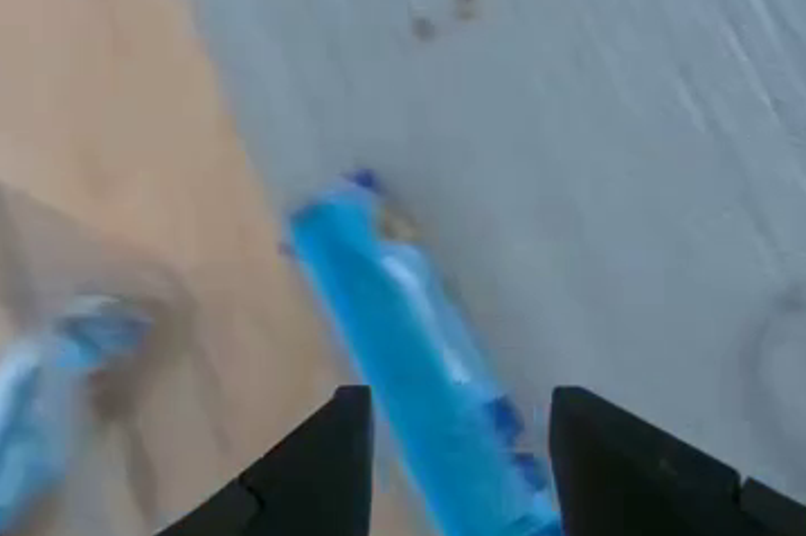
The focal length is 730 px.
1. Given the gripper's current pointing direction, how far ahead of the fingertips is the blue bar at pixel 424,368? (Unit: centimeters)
roughly 10.1 cm
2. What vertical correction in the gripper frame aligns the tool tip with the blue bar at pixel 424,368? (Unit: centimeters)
4.4 cm down
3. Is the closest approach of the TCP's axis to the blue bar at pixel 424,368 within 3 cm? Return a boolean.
false
